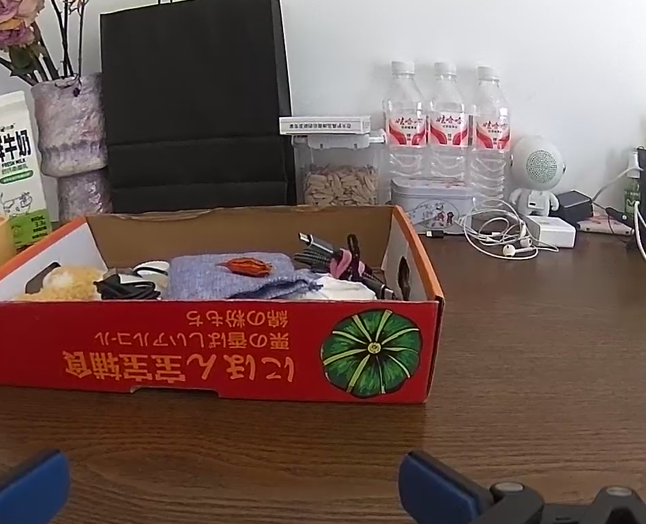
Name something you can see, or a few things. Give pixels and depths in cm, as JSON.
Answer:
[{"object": "seed container", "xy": [341, 184], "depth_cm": 65.7}, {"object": "red cardboard box", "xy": [208, 354], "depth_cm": 29.5}, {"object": "yellow-and-white plush toy", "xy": [68, 279], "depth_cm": 36.0}, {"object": "blue-grey cloth", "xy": [235, 279], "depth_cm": 33.0}]

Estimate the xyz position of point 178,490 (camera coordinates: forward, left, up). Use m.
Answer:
(0.232, 0.072, -0.116)

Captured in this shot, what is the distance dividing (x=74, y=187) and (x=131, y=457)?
22.00 inches

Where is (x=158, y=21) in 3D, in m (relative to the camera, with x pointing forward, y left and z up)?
(0.615, 0.207, 0.337)

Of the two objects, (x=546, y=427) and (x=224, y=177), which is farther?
(x=224, y=177)

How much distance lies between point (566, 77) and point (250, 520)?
761 mm

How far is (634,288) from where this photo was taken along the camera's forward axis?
497mm

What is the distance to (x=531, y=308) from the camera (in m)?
0.44

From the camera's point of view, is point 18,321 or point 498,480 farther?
point 18,321

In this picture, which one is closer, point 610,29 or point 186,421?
point 186,421

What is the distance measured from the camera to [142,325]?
288 mm

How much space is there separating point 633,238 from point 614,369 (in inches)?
17.15

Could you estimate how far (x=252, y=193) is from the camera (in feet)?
2.21

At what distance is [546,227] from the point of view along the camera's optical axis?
61.3 cm

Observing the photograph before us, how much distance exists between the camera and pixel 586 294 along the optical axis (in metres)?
0.48

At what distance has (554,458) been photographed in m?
0.26

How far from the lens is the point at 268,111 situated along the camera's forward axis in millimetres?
636

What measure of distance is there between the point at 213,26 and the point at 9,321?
48.1cm
